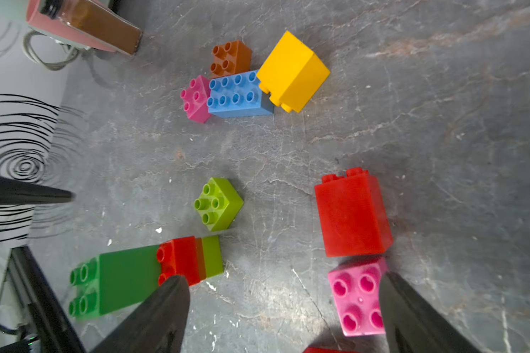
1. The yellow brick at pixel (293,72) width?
About 0.04 m.
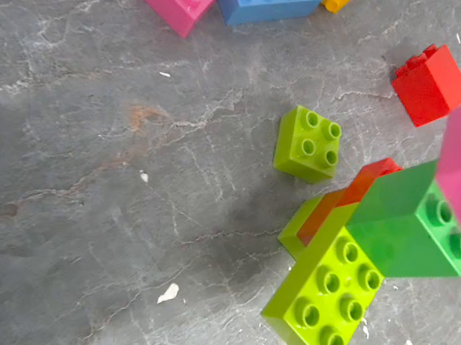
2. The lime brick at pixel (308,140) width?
About 0.04 m.
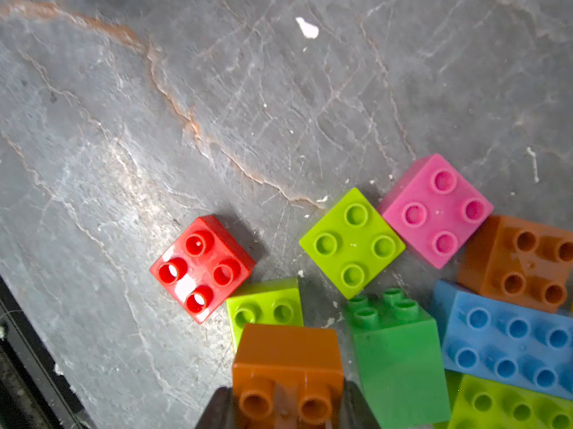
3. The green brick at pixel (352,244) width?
About 0.03 m.
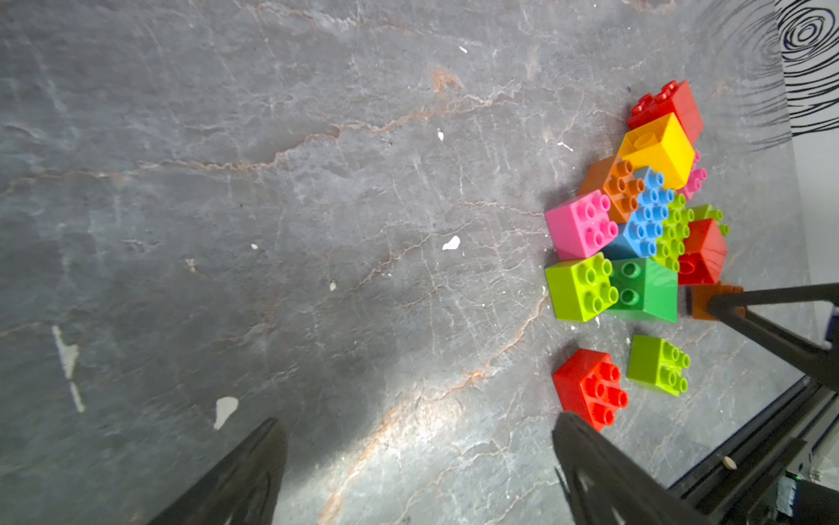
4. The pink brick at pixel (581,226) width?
About 0.04 m.
